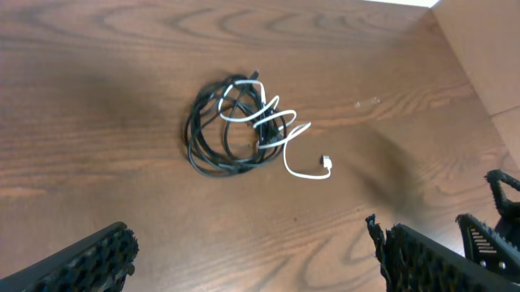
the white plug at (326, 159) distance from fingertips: 15.8 inches
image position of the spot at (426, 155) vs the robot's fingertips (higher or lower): higher
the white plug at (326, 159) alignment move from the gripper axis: 4.6 inches to the right, then 6.3 inches down
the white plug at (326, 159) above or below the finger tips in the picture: above
